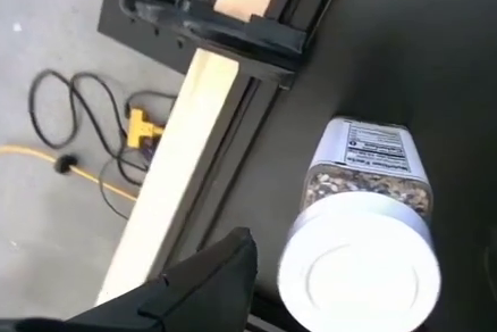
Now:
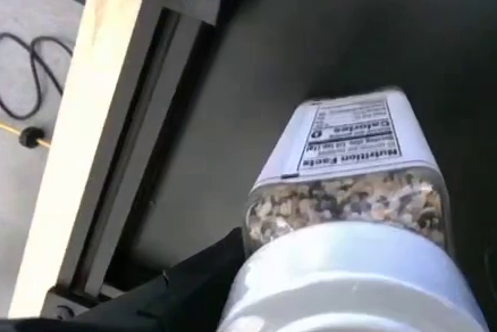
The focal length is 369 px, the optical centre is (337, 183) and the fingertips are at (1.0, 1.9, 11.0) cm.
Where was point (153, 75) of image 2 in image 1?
[238, 118]
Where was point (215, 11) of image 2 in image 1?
[289, 82]
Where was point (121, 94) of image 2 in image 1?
[217, 132]
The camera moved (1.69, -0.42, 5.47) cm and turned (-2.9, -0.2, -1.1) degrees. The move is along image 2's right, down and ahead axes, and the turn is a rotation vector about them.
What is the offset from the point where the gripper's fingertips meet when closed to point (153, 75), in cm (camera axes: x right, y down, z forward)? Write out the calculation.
Match in image 1: (238, 118)
Lens distortion: small
With the camera's turn undone = (238, 118) rotated by (2.9, 0.2, 1.1) degrees = (240, 97)
Shift in x = 240 − 153 = 87 px
Pixels from centre = 240 − 337 = -97 px
Depth = (focal length × move right − pixels from centre × move ahead) / shift = (369 × 1.69 − (-97) × 5.47) / 87 = (623.61 − (-530.59)) / 87 = 1154.2 / 87 = 13.3 cm
Right of the camera = (x − centre x) × depth / focal length = (153 − 337) × 13.3 / 369 = -6.6 cm
Down from the camera = (y − centre y) × depth / focal length = (75 − 183) × 13.3 / 369 = -3.9 cm
From the fingertips = (right, down, depth) − fingertips = (-6.6, -3.9, 13.3) − (1.0, 1.9, 11.0) = (-7.6, -5.8, 2.3) cm
Would the fingertips close on that exact spot? no
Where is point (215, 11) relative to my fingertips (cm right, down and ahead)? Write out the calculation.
Match in image 1: (289, 82)
Lens distortion: small
With the camera's turn undone = (289, 82) rotated by (2.9, 0.2, 1.1) degrees = (292, 61)
Shift in x = 292 − 215 = 77 px
Pixels from centre = 292 − 337 = -45 px
Depth = (focal length × move right − pixels from centre × move ahead) / shift = (369 × 1.69 − (-45) × 5.47) / 77 = (623.61 − (-246.15)) / 77 = 869.76 / 77 = 11.3 cm
Right of the camera = (x − centre x) × depth / focal length = (215 − 337) × 11.3 / 369 = -3.7 cm
Down from the camera = (y − centre y) × depth / focal length = (11 − 183) × 11.3 / 369 = -5.3 cm
From the fingertips = (right, down, depth) − fingertips = (-3.7, -5.3, 11.3) − (1.0, 1.9, 11.0) = (-4.7, -7.2, 0.3) cm
Would the fingertips close on that exact spot? no
